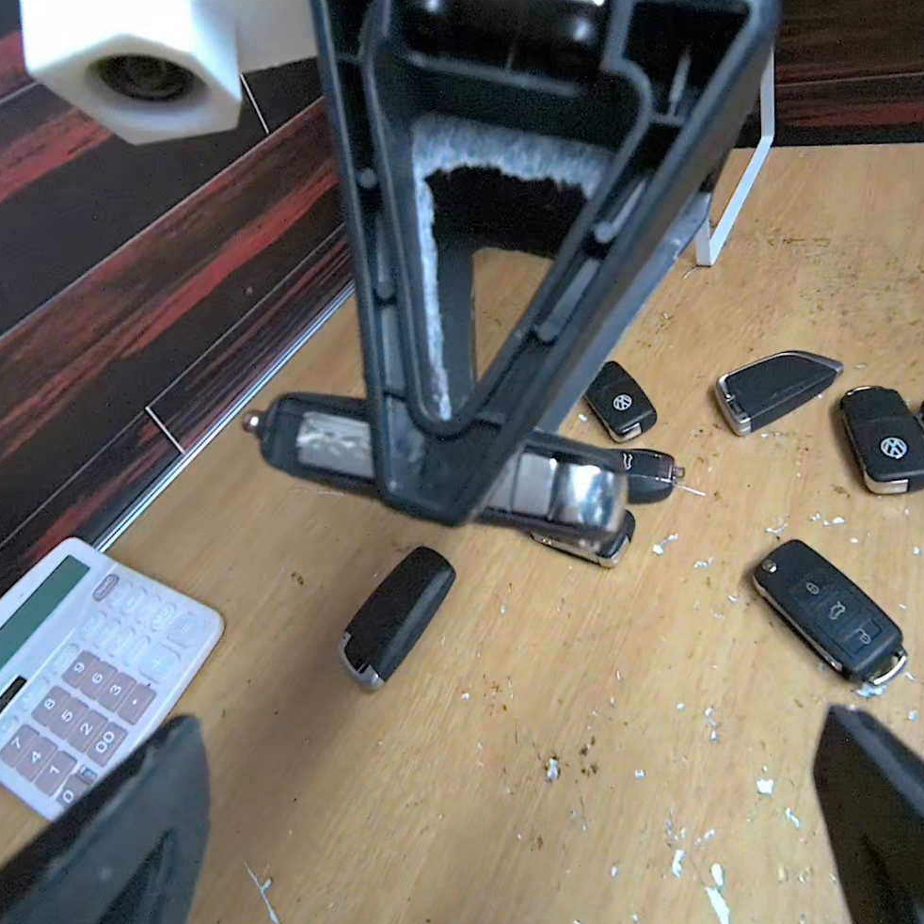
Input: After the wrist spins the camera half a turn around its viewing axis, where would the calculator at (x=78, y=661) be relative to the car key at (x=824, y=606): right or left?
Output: Right.
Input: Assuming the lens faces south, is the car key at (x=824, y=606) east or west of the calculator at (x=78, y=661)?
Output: West.
